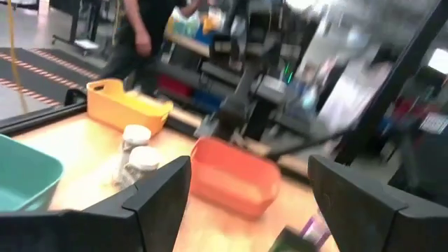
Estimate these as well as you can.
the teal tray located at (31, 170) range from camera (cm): 30.9
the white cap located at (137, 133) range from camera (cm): 39.3
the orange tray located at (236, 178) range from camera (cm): 59.2
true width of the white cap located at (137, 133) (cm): 4.6
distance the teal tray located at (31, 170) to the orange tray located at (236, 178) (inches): 16.4
